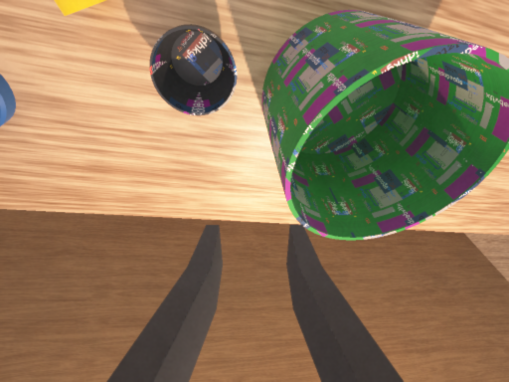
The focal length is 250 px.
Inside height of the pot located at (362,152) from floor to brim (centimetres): 14.6
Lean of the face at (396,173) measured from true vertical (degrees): 1
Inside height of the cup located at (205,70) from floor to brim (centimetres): 4.8
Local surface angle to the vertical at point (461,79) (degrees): 1
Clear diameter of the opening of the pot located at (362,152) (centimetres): 17.0
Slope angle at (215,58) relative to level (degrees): 0
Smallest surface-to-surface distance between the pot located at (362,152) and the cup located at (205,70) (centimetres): 3.7
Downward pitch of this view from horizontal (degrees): 47
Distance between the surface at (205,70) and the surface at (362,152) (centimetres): 22.3
